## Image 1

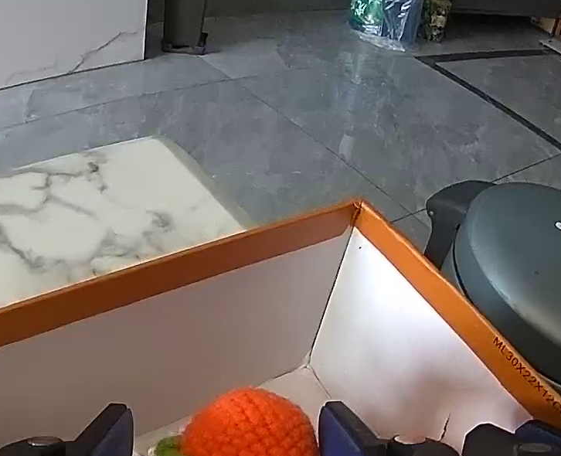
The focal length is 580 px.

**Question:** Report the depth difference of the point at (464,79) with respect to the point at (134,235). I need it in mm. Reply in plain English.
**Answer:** Relative to the point at (134,235), the point at (464,79) is further back by 1532 mm.

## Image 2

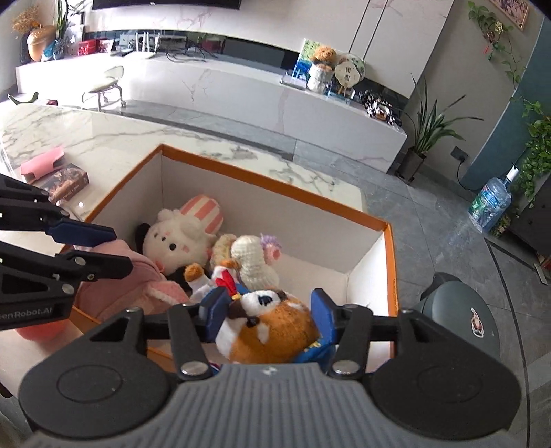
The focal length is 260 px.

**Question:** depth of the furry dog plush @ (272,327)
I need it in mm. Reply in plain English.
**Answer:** Measured from the camera, the furry dog plush @ (272,327) is 123 mm away.

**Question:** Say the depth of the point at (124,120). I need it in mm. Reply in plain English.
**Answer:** The camera depth at the point at (124,120) is 500 mm.

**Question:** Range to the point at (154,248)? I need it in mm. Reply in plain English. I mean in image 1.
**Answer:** Relative to the camera, the point at (154,248) sits at a depth of 363 mm.

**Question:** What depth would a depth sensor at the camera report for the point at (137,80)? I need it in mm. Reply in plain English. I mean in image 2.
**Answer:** The camera is separated from the point at (137,80) by 1307 mm.

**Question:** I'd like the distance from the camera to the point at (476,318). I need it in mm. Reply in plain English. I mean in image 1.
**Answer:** From the lens, the point at (476,318) is about 198 mm away.

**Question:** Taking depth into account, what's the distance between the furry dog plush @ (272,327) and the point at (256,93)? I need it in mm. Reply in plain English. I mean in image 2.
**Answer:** The point at (256,93) lies at a distance from the furry dog plush @ (272,327) of about 1459 mm.

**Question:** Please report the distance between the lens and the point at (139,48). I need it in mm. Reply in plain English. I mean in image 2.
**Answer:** The depth of the point at (139,48) is 1282 mm.

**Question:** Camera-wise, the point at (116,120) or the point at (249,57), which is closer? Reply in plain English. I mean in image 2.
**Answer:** Of the two, the point at (116,120) and the point at (249,57), the one nearest the camera is the point at (116,120).

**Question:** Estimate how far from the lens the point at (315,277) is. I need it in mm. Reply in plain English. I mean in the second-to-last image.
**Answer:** The point at (315,277) has a depth from the camera of 255 mm.

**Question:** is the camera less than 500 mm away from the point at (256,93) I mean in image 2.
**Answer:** No

